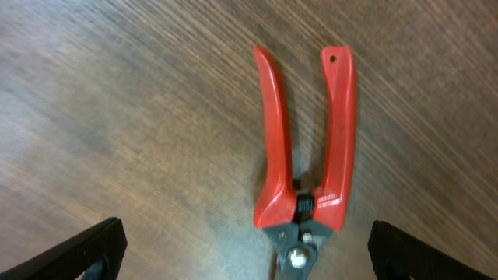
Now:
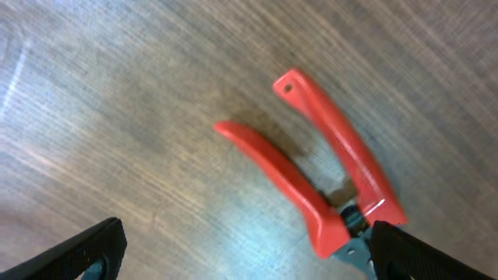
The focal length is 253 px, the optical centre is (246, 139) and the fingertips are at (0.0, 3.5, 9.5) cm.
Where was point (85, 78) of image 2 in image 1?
[30, 83]
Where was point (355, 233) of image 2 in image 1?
[299, 219]
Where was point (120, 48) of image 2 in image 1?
[65, 56]
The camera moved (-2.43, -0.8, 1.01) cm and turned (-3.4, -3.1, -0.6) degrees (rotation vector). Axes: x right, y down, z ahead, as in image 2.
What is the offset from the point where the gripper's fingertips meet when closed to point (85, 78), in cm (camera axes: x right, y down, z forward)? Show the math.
Match in image 1: (30, 83)
Lens distortion: small
With the camera's turn undone = (30, 83) rotated by (3.4, 3.1, 0.6) degrees = (50, 68)
Parallax in x = 50 − 85 = -35 px
Pixels from centre = 50 − 246 = -196 px
Depth = (focal length × move right − pixels from centre × move ahead) / parallax = (253 × (-2.43) − (-196) × 1.01) / (-35) = (-614.79 − (-197.96)) / (-35) = -416.83 / (-35) = 11.9 cm
Right of the camera = (x − centre x) × depth / focal length = (85 − 246) × 11.9 / 253 = -7.6 cm
Down from the camera = (y − centre y) × depth / focal length = (78 − 139) × 11.9 / 253 = -2.9 cm
From the fingertips = (right, down, depth) − fingertips = (-7.6, -2.9, 11.9) − (0.0, 3.5, 9.5) = (-7.6, -6.4, 2.4) cm
Between the fingers? no
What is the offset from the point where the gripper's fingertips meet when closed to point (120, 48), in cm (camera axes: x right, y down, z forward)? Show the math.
Match in image 1: (65, 56)
Lens distortion: small
With the camera's turn undone = (65, 56) rotated by (3.4, 3.1, 0.6) degrees = (82, 41)
Parallax in x = 82 − 120 = -38 px
Pixels from centre = 82 − 246 = -164 px
Depth = (focal length × move right − pixels from centre × move ahead) / parallax = (253 × (-2.43) − (-164) × 1.01) / (-38) = (-614.79 − (-165.64)) / (-38) = -449.15 / (-38) = 11.8 cm
Right of the camera = (x − centre x) × depth / focal length = (120 − 246) × 11.8 / 253 = -5.9 cm
Down from the camera = (y − centre y) × depth / focal length = (48 − 139) × 11.8 / 253 = -4.2 cm
From the fingertips = (right, down, depth) − fingertips = (-5.9, -4.2, 11.8) − (0.0, 3.5, 9.5) = (-5.9, -7.7, 2.3) cm
Between the fingers? no
